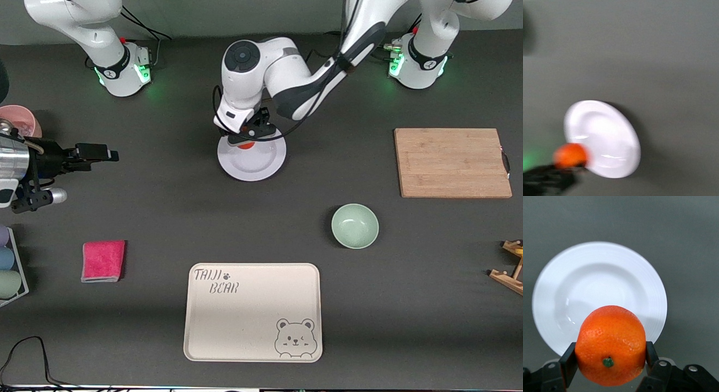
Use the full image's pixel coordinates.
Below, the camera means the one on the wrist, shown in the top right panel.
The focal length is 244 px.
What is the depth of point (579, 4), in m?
0.52
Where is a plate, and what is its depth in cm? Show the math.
Location: (609, 143)
Endpoints: (576, 102), (630, 174)
Span in pixels = sqrt((630 - 576)^2 + (174 - 102)^2) = 90 px
True span ≈ 22.7 cm
Depth = focal length * true span / span in pixels = 244 * 22.7 / 90 = 61.5 cm
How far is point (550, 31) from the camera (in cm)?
59.5
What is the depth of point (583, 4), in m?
0.52
